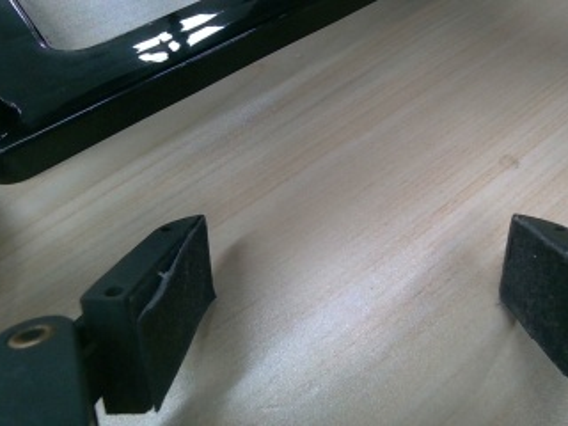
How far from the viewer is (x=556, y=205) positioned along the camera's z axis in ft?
0.360

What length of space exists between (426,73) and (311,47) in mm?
46

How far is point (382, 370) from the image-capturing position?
0.092 m

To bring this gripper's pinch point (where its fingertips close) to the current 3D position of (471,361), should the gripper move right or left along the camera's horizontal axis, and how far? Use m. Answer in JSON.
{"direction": "right", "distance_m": 0.026}

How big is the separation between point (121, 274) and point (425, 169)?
9.2 centimetres

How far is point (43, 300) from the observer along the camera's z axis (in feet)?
0.357

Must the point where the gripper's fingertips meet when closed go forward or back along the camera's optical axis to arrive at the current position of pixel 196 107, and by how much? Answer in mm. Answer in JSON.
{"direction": "forward", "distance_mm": 27}

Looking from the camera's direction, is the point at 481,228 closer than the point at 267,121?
Yes

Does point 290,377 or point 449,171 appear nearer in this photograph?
point 290,377

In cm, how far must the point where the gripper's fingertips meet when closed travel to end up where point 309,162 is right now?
2.9

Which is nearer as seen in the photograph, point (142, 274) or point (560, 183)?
point (142, 274)

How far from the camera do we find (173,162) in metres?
0.128

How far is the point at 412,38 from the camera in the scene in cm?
14.9

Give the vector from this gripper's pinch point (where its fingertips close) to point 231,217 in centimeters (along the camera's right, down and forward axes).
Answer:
(-3.6, -0.6, 0.5)

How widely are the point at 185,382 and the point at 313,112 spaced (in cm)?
9.2

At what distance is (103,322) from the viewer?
0.062 metres

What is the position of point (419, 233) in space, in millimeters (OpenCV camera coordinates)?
(40, 6, 109)

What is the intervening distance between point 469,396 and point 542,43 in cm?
13.7

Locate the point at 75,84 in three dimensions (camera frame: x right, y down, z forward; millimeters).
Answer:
(-67, -41, 130)

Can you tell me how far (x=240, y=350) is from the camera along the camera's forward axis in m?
0.098

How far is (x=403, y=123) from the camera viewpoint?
12.9 cm

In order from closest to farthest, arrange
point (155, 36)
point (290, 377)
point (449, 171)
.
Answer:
point (290, 377), point (449, 171), point (155, 36)

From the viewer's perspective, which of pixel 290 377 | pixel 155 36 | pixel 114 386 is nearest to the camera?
pixel 114 386

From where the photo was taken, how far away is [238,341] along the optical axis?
99 millimetres

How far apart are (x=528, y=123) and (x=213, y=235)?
0.111 m

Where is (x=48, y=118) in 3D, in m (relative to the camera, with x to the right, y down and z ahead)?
(-0.071, -0.029, 0.124)

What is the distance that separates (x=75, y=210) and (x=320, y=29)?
0.367 feet
